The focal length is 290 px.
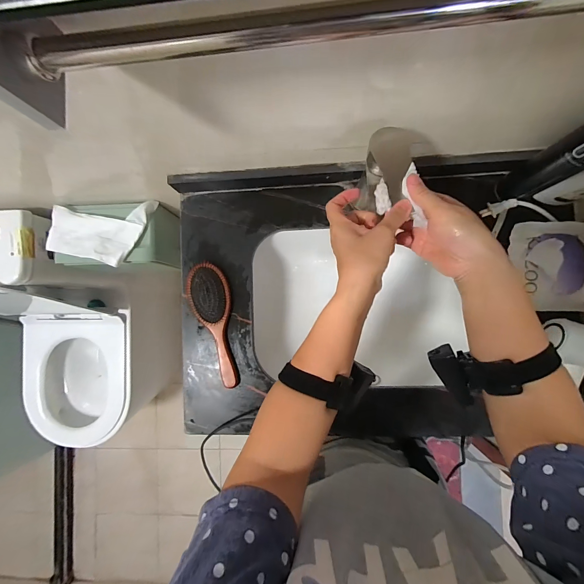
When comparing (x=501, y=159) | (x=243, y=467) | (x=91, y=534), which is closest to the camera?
(x=243, y=467)

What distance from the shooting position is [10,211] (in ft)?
2.026

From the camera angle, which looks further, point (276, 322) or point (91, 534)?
point (91, 534)

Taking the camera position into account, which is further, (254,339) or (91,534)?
(91,534)

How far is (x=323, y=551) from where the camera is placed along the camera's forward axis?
257mm

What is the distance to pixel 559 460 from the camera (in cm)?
26.3

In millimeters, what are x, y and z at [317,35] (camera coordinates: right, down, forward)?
(34, -344, 392)

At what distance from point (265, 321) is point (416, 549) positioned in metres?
0.404

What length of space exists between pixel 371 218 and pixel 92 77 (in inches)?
22.03

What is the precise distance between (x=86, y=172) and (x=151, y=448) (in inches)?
50.52

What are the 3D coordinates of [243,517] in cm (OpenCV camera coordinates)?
(-4.0, 18.9, 24.4)

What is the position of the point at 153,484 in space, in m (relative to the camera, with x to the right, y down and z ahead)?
(-0.670, 0.932, 1.415)

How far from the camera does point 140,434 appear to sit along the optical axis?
4.387 feet

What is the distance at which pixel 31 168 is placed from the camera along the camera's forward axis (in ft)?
2.274

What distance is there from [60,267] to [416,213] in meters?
0.845

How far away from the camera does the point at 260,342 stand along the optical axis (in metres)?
0.577

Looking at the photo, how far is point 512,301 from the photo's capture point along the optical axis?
293 mm

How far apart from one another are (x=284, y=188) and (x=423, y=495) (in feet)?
1.639

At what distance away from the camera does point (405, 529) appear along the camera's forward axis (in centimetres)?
28.5

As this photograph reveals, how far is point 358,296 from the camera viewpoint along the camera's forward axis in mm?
299

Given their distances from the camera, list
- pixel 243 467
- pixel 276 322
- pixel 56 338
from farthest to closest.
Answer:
pixel 56 338 > pixel 276 322 > pixel 243 467

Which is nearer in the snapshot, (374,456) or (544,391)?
(544,391)

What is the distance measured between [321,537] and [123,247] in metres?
0.614
